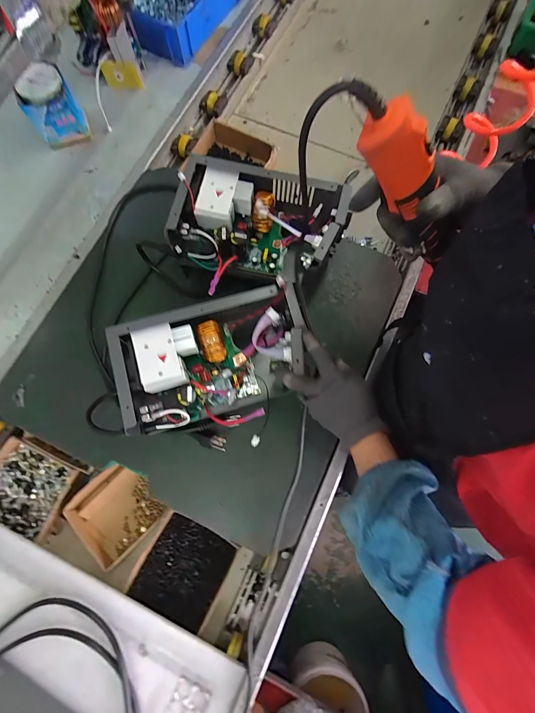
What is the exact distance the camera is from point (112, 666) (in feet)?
1.562

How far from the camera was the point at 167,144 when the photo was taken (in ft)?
2.260

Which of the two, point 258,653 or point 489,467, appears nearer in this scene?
point 489,467

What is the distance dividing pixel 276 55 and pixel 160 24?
31.2cm

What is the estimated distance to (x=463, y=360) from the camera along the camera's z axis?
0.199m

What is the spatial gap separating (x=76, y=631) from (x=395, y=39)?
152.1 centimetres

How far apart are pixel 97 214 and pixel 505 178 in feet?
2.388

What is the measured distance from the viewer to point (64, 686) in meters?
0.472

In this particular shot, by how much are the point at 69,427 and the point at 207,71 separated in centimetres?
82.2

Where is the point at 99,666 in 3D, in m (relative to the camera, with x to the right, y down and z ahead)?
(-0.253, 0.467, 0.476)

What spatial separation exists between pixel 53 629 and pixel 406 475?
57.8 centimetres

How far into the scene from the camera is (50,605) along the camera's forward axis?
495mm

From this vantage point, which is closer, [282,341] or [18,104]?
[282,341]

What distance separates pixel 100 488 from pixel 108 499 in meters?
0.026

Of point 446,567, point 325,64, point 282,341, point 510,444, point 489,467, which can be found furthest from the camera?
point 325,64

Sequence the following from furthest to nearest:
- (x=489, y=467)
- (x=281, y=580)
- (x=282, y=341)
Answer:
1. (x=281, y=580)
2. (x=282, y=341)
3. (x=489, y=467)

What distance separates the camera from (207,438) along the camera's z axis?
20.66 inches

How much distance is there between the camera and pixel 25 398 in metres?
0.569

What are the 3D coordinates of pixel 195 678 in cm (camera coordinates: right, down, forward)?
(-10.8, 48.4, 47.5)

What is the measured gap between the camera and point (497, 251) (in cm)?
18.2

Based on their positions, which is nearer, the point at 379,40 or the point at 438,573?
the point at 438,573

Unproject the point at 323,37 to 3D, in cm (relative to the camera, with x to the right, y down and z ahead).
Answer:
(15.1, -85.9, 85.3)

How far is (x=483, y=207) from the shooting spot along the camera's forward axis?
7.81 inches
